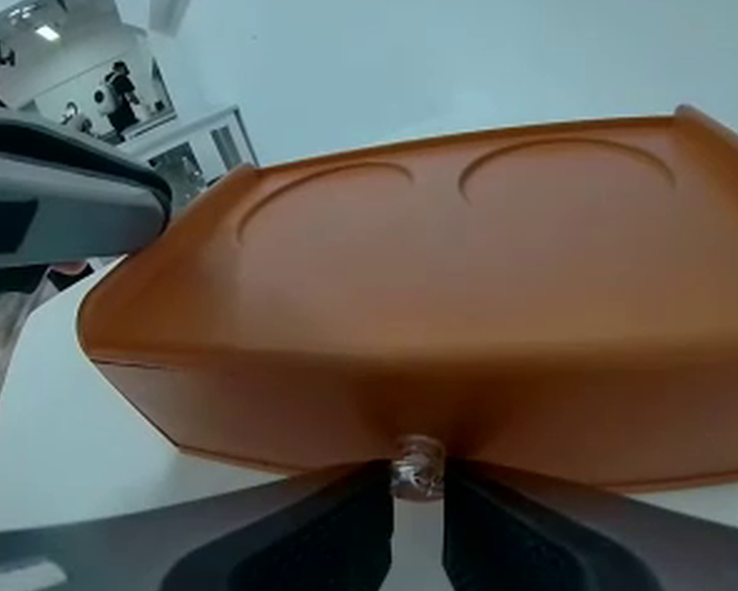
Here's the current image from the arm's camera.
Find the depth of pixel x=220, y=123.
1681 mm
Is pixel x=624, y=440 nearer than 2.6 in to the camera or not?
nope
